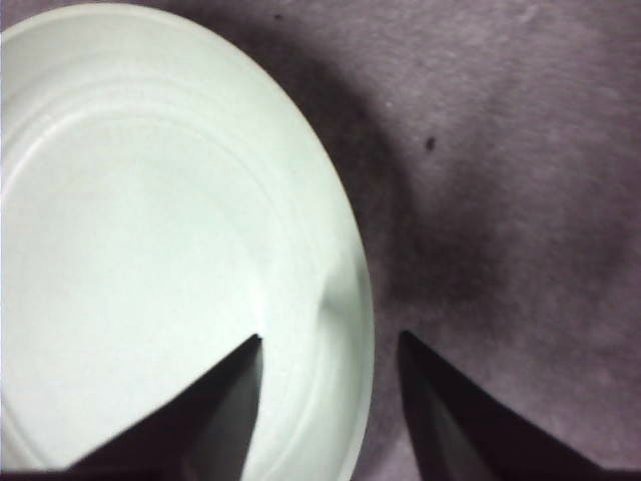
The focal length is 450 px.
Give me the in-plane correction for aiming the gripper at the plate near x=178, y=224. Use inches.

2.1 left; 0.7 up

